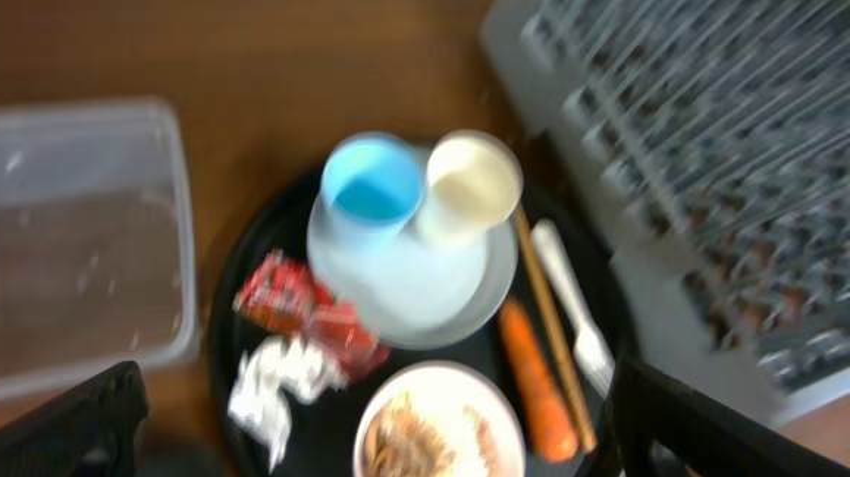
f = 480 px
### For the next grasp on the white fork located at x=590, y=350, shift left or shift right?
Right

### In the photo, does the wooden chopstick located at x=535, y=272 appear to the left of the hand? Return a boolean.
False

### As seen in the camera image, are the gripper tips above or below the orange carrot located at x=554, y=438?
Above

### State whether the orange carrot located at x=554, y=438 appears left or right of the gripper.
Right

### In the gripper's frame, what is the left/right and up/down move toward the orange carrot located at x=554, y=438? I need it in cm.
Right by 13.1 cm, then down by 23.6 cm

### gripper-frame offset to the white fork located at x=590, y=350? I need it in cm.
Right by 18.4 cm, then down by 21.6 cm, then forward by 25.2 cm

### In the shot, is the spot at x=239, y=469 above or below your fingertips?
Below

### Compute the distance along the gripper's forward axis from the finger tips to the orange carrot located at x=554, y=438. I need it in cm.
About 17.8 cm

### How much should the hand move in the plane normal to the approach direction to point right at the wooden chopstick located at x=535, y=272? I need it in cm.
Right by 14.3 cm, then down by 16.9 cm

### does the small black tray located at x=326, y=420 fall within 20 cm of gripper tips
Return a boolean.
False

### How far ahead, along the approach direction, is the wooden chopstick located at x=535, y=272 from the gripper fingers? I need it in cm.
About 30.4 cm

